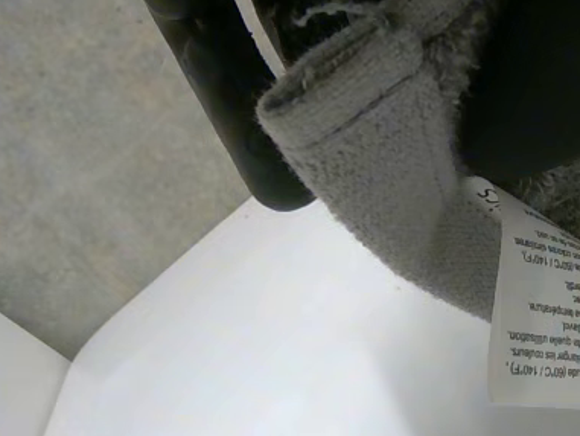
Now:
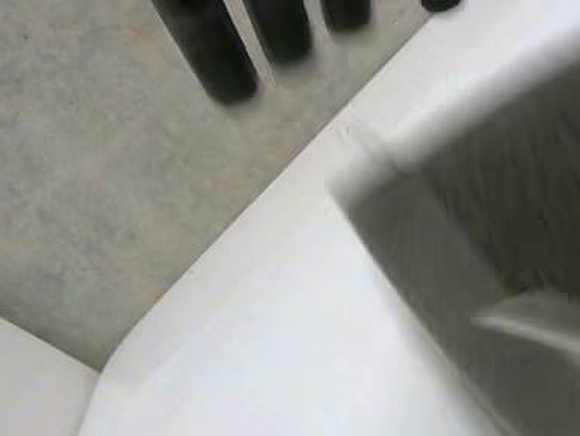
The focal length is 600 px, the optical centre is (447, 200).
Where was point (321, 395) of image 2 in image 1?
[267, 373]
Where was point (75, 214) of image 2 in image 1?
[65, 223]
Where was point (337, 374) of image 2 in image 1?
[279, 359]
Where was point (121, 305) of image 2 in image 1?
[95, 304]
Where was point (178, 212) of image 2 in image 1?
[155, 228]
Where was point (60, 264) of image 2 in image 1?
[47, 264]
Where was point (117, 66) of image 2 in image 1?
[117, 103]
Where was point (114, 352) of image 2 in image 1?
[85, 344]
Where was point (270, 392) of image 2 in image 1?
[228, 372]
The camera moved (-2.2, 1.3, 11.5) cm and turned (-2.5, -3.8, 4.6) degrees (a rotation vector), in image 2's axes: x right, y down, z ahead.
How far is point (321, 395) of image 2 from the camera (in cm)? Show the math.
Match in image 1: (267, 373)
Lens distortion: small
Corrected for the turn = (267, 373) rotated by (2.5, 3.8, -4.6) degrees = (324, 354)
Shift in y = 354 - 395 = -41 px
Pixels from centre = 354 - 200 = 154 px
Depth = (focal length · move down - pixels from centre · move ahead) / shift = (600 · 1.3 - 154 · 11.5) / (-41) = (780 - 1771) / (-41) = -991 / (-41) = 24.2 cm
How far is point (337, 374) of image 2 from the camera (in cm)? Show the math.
Match in image 1: (279, 359)
Lens distortion: small
Corrected for the turn = (279, 359) rotated by (2.5, 3.8, -4.6) degrees = (335, 340)
Shift in y = 340 - 374 = -34 px
Pixels from centre = 340 - 200 = 140 px
Depth = (focal length · move down - pixels from centre · move ahead) / shift = (600 · 1.3 - 140 · 11.5) / (-34) = (780 - 1610) / (-34) = -830 / (-34) = 24.4 cm
